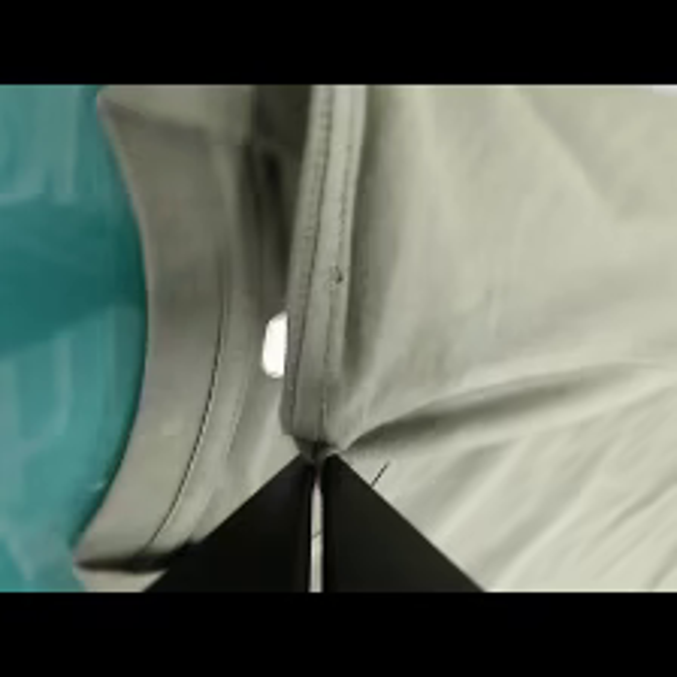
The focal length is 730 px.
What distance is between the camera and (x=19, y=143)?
0.582ft
